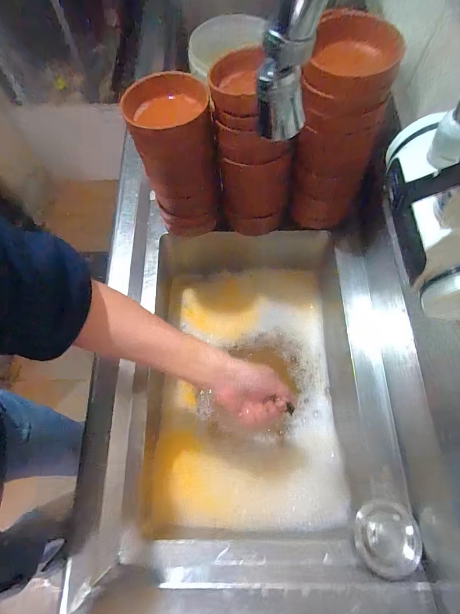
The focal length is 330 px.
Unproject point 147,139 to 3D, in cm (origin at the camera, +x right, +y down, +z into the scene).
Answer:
(-11.3, -22.6, 45.2)

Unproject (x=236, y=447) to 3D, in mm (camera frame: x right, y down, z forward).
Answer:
(11, 269, 607)

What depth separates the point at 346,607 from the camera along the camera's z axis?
379mm

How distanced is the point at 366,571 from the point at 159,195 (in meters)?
0.617

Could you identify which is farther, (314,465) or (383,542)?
(314,465)

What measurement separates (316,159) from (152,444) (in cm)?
56.0

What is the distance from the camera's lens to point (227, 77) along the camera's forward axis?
44.8 cm

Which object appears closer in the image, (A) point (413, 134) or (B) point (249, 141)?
(A) point (413, 134)

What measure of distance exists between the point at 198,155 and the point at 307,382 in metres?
0.472

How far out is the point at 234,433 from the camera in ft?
2.036

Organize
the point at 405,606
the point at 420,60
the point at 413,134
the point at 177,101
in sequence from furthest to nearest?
1. the point at 420,60
2. the point at 177,101
3. the point at 405,606
4. the point at 413,134

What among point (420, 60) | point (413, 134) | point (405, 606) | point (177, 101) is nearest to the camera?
point (413, 134)

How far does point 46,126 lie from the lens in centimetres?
122.2

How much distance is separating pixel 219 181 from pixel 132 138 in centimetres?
13.4

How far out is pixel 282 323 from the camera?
71.0 cm

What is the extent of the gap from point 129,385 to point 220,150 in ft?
1.468

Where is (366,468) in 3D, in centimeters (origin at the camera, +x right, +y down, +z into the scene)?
(23.1, 27.5, 54.3)

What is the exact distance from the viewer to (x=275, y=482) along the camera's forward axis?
1.852 feet

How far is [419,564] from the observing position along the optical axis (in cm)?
39.4

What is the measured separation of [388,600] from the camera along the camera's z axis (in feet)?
1.250

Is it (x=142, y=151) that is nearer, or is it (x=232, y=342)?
(x=142, y=151)

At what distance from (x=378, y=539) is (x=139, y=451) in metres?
0.411

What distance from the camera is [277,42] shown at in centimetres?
16.5
